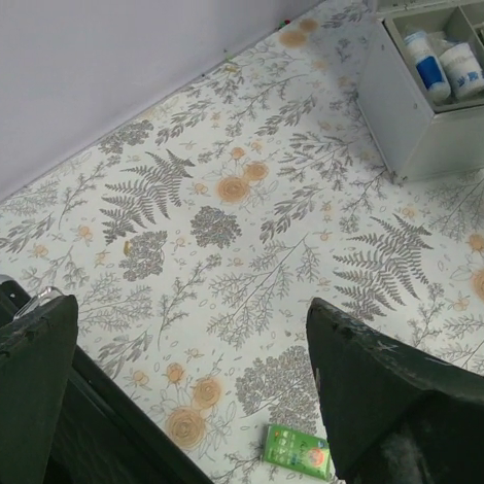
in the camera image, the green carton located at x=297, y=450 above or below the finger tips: Below.
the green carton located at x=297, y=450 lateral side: Right.
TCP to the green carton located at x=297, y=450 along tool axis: 1.6 inches.
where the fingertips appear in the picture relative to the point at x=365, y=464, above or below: Above.
